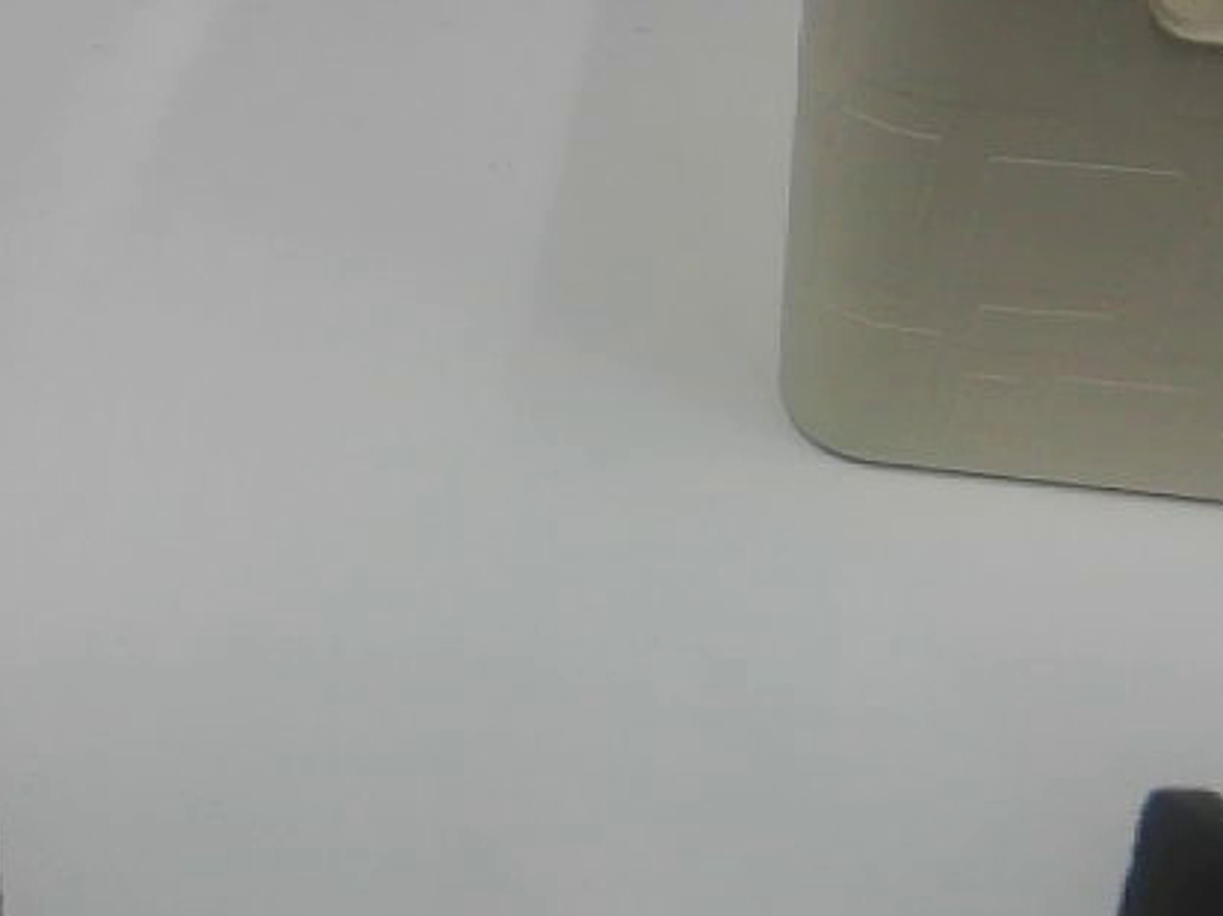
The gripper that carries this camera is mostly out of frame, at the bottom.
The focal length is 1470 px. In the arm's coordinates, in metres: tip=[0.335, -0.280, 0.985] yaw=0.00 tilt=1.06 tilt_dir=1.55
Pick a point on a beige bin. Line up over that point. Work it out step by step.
Beige bin: at (1121, 211)
Spot straight below the gripper: below the picture
Error right in the picture ≈ 0.149 m
Error up in the picture ≈ 0.241 m
Picture right, in the arm's axes = (cos(yaw), sin(yaw)) = (cos(0.00), sin(0.00)) = (1.000, 0.000)
Picture up, in the arm's axes = (-sin(yaw), cos(yaw)) = (0.000, 1.000)
Move = error right · picture right + error up · picture up = 0.149 · (1.000, 0.000) + 0.241 · (0.000, 1.000) = (0.149, 0.241) m
Goal = tip + move = (0.335, -0.280) + (0.149, 0.241) = (0.484, -0.039) m
Length of the move = √(0.149² + 0.241²) = 0.283 m
Lined up already (within 0.02 m)? 0.283 ≥ 0.02, so no
